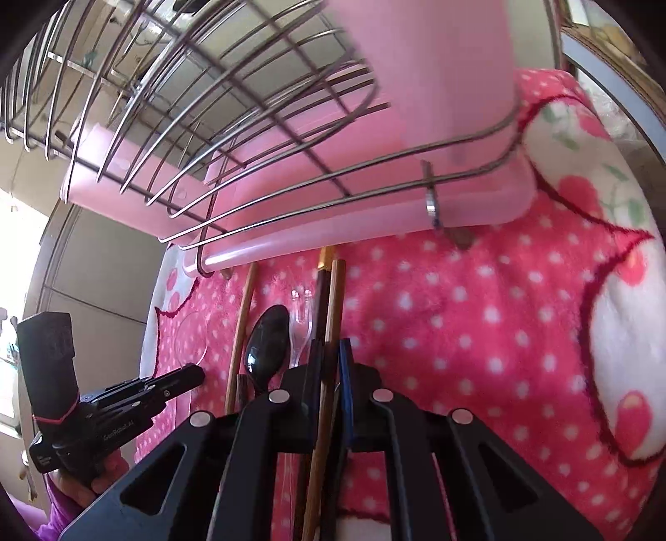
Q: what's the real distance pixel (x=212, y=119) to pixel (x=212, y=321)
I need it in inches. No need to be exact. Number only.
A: 36
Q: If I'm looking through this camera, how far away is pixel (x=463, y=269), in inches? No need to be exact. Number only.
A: 5
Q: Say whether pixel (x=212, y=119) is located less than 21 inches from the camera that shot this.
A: nope
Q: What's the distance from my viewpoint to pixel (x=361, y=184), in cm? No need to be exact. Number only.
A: 12
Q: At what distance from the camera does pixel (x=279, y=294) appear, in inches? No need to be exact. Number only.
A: 7
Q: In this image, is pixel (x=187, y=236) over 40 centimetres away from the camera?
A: nope
